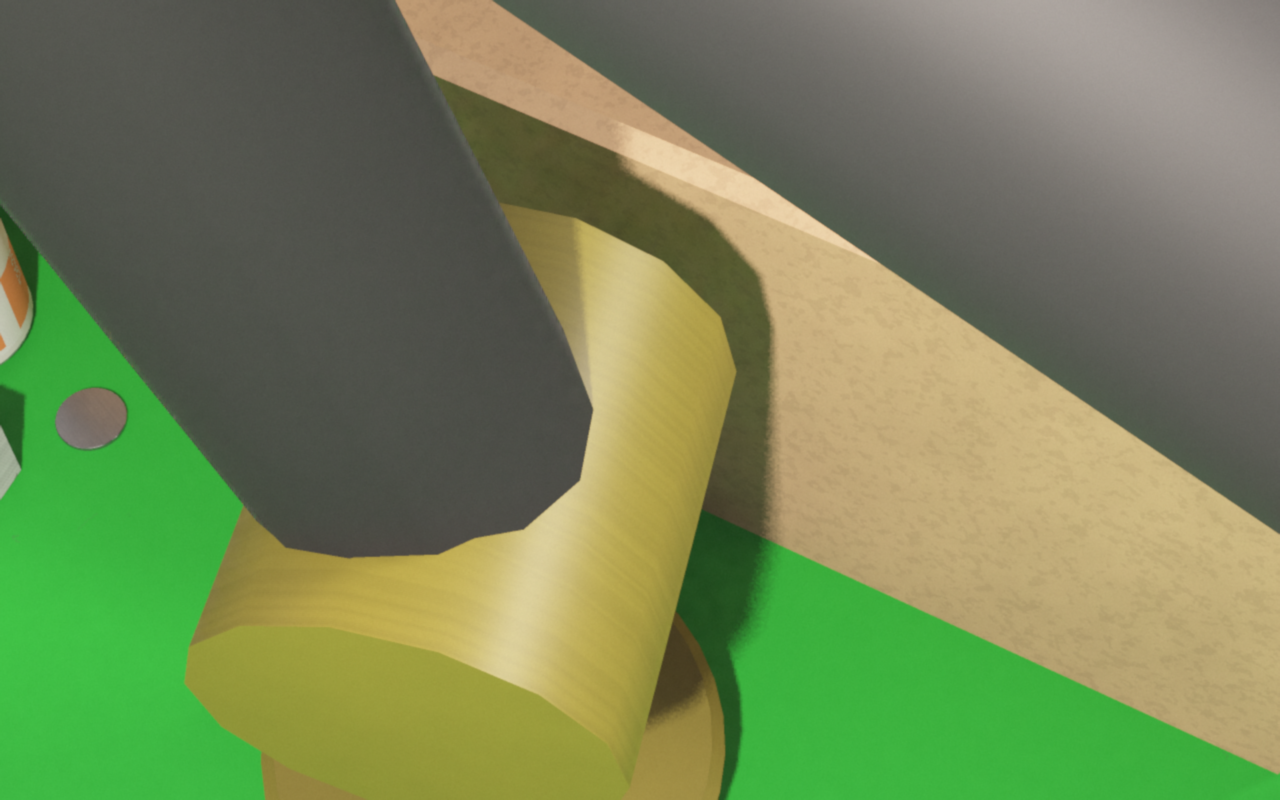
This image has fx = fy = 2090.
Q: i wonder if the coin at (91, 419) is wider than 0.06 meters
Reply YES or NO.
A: NO
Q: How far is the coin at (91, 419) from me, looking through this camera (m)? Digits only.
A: 0.701
